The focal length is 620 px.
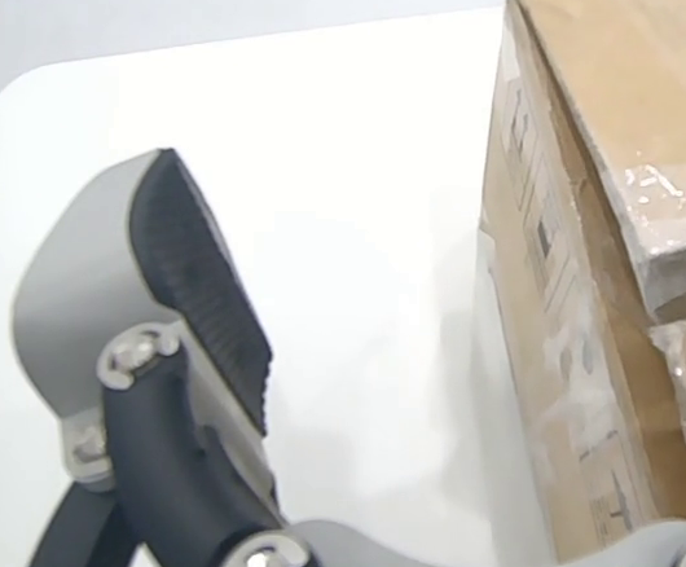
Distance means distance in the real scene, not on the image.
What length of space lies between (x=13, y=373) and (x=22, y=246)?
0.218 feet

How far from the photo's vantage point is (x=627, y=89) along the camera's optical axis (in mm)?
135

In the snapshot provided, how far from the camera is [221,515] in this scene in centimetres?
7.5

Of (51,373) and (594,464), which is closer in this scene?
(51,373)

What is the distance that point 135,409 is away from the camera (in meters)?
0.08

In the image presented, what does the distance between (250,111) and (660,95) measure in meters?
0.28

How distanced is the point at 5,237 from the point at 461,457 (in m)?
0.26

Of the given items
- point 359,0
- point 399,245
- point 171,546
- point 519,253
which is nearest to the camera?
point 171,546

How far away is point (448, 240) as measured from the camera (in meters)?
0.32

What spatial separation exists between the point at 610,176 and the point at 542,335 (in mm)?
98

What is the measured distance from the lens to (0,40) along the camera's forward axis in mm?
1308

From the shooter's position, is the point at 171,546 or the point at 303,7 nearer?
the point at 171,546

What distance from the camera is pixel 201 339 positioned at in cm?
9.5

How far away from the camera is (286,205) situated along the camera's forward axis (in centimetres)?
34.5

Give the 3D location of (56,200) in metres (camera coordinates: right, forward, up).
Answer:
(-0.151, 0.364, 0.046)

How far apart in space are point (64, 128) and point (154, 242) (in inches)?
12.98

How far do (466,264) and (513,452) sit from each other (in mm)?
93

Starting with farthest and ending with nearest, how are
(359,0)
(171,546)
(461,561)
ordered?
(359,0), (461,561), (171,546)

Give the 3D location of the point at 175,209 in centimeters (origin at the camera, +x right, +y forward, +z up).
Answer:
(-2.6, 10.6, 1.2)

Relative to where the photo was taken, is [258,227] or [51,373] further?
[258,227]

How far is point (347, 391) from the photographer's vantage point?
0.997ft

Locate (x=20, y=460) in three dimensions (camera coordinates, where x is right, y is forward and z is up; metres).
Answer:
(-0.136, 0.313, -0.073)

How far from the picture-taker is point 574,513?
0.20 m
